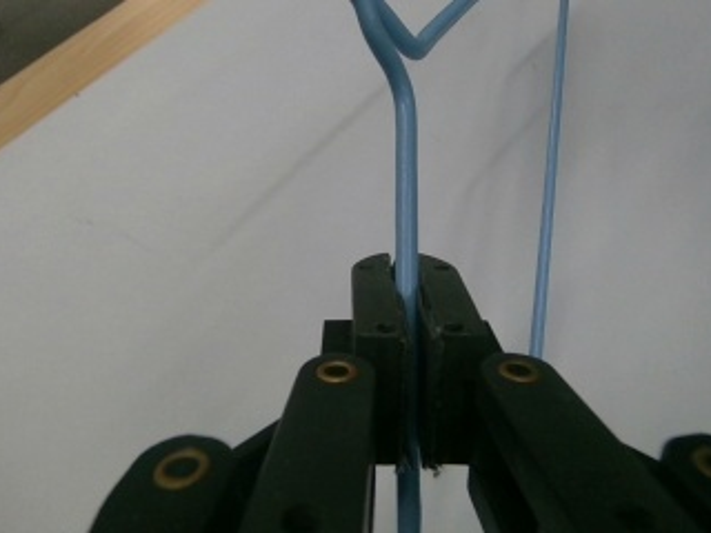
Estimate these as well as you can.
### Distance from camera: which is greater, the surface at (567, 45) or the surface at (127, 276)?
surface at (567, 45)

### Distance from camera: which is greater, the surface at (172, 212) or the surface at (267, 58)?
surface at (267, 58)

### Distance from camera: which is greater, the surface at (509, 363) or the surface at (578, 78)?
surface at (578, 78)

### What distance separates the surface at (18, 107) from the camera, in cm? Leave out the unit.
34.4

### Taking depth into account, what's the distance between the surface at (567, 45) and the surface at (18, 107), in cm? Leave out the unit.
37.4

